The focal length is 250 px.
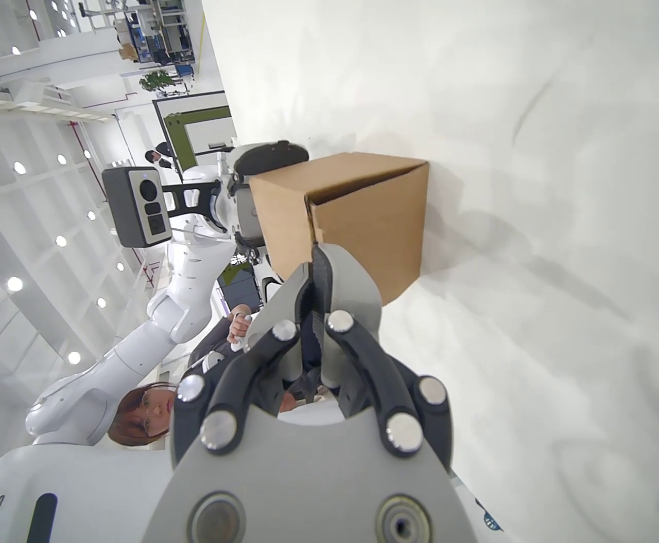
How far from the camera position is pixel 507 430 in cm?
14.2

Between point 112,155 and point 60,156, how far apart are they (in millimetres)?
1030

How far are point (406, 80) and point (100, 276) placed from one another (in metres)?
7.010

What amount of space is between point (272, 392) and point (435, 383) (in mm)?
51

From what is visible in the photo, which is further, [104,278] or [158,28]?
[104,278]

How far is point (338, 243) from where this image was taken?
12.4 cm

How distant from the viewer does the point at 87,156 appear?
5.534 metres

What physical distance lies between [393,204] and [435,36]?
0.078 m

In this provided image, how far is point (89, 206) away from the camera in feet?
17.791

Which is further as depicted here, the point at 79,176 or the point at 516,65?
the point at 79,176

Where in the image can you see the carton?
[376,217]

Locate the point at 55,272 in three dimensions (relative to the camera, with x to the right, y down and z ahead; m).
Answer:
(-4.829, 0.328, 4.153)

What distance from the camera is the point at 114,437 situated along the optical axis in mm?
649

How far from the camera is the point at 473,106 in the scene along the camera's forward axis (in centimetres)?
10.1

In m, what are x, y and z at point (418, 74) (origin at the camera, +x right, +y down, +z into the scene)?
(0.050, -0.091, 0.119)

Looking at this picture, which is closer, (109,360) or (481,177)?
(481,177)

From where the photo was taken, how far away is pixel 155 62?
426.0 cm

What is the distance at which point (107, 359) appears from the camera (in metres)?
0.472
